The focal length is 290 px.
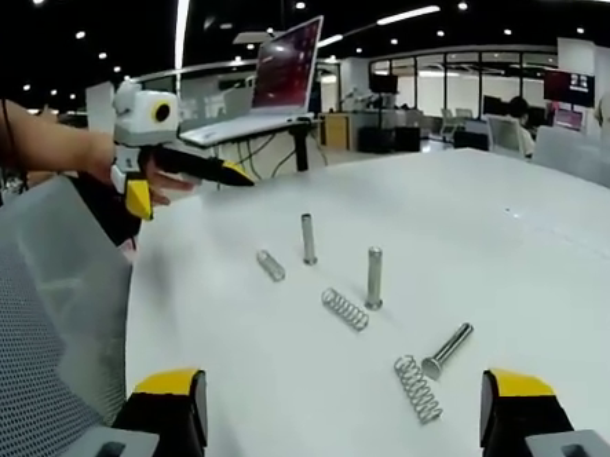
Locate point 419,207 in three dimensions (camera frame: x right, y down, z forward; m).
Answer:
(0.200, -0.040, 0.486)

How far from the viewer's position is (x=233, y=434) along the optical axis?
150 millimetres

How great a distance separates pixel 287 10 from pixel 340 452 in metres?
0.934

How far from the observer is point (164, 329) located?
249 mm

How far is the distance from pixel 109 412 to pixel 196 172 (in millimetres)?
279

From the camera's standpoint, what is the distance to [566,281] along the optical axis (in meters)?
0.238

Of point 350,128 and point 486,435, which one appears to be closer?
point 486,435

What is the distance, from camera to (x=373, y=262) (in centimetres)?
23.7

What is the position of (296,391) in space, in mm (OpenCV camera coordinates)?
(-8, 113, 181)

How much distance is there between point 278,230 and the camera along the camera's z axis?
17.32 inches

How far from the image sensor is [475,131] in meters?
4.060

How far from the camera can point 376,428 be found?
0.478 feet

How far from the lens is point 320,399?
17.3 cm

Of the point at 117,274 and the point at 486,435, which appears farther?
the point at 117,274

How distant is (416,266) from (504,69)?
6.111m

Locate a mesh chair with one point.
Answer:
(4, 335)

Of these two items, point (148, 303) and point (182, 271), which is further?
point (182, 271)

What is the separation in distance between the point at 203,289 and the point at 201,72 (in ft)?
20.269
